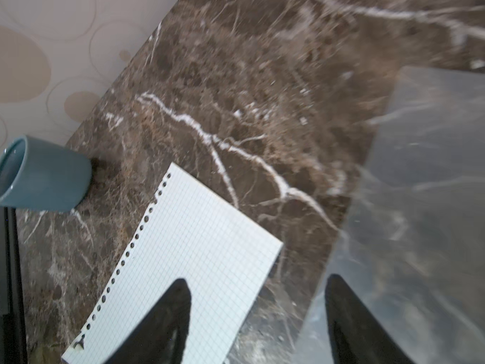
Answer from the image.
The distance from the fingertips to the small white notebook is 13.3cm.
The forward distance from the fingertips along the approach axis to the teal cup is 16.0cm.
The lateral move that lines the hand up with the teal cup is 23.7cm left.
